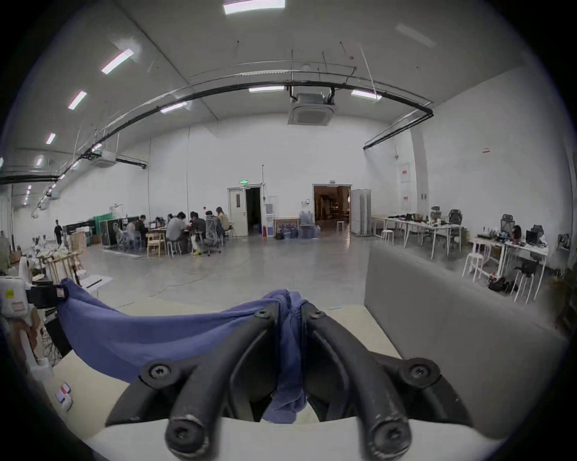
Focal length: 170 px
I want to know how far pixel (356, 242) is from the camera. About 5417 mm from the camera.
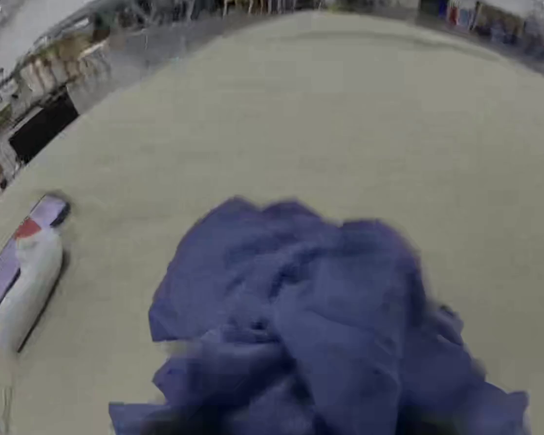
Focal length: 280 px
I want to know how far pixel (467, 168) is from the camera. About 237 mm from the camera.
